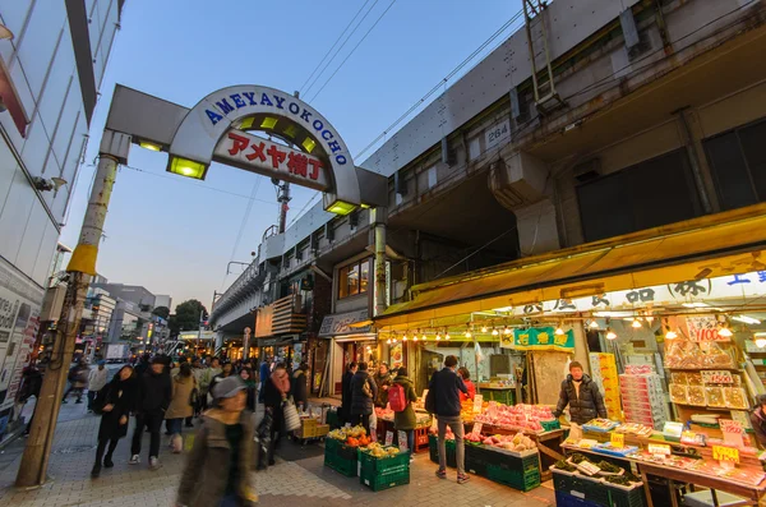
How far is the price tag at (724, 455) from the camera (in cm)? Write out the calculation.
Endpoints: (711, 452), (739, 456)
Real size ~ 39.3 cm
Apparent size = sqrt((739 - 711)**2 + (456 - 452)**2) = 28 px
Focal length ~ 360 px
Depth = focal length * real size / apparent size = 360 * 39.3 / 28 = 505.3 cm
